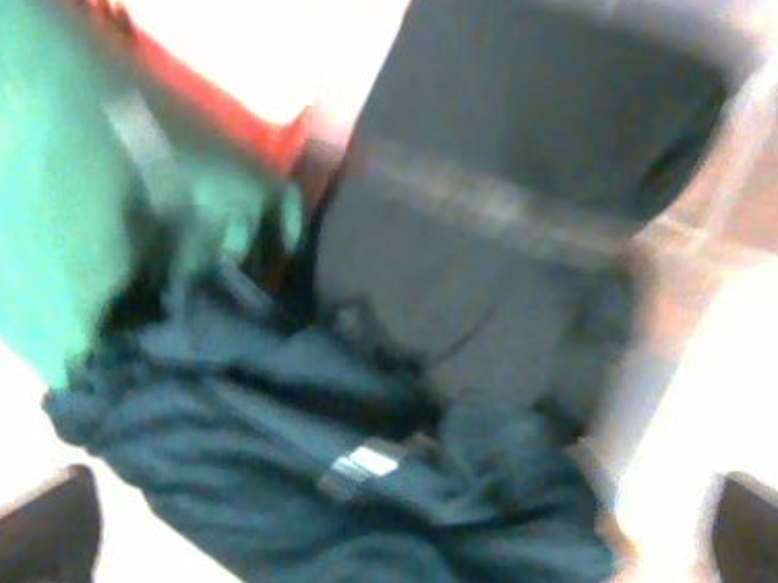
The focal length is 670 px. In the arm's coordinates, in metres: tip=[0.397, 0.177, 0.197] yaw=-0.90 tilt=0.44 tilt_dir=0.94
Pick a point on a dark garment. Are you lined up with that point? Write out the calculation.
Dark garment: at (414, 538)
Spot straight below the gripper: (460, 371)
Gap right in the picture ≈ -0.013 m
Gap up in the picture ≈ -0.050 m
Picture right, in the arm's axes = (cos(yaw), sin(yaw)) = (cos(-0.90), sin(-0.90)) = (0.622, -0.783)
Picture up, in the arm's axes = (-sin(yaw), cos(yaw)) = (0.783, 0.622)
Move = gap right × picture right + gap up × picture up = -0.013 × (0.622, -0.783) + (-0.050) × (0.783, 0.622) = (-0.047, -0.021) m
Target = tip + move = (0.397, 0.177) + (-0.047, -0.021) = (0.350, 0.156) m
Distance to move = √((-0.047)² + (-0.021)²) = 0.051 m
Lined up (within 0.02 m)? 0.051 ≥ 0.02, so no
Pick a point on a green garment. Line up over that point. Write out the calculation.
Green garment: at (50, 182)
Spot straight below the gripper: (460, 371)
Gap right in the picture ≈ -0.143 m
Gap up in the picture ≈ 0.068 m
Picture right, in the arm's axes = (cos(yaw), sin(yaw)) = (cos(-0.90), sin(-0.90)) = (0.622, -0.783)
Picture up, in the arm's axes = (-sin(yaw), cos(yaw)) = (0.783, 0.622)
Move = gap right × picture right + gap up × picture up = -0.143 × (0.622, -0.783) + 0.068 × (0.783, 0.622) = (-0.036, 0.154) m
Target = tip + move = (0.397, 0.177) + (-0.036, 0.154) = (0.361, 0.331) m
Distance to move = √((-0.036)² + 0.154²) = 0.158 m
Lined up to begin with (within 0.02 m)? 0.158 ≥ 0.02, so no
